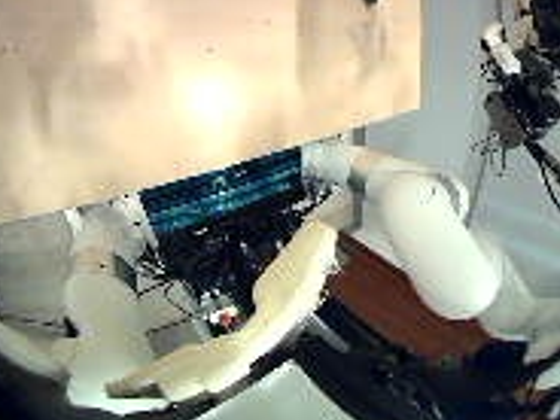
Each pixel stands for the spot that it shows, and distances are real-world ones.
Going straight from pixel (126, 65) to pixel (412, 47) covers 658 millimetres.
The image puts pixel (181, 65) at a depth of 259 millimetres.
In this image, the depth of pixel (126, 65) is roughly 229 millimetres.
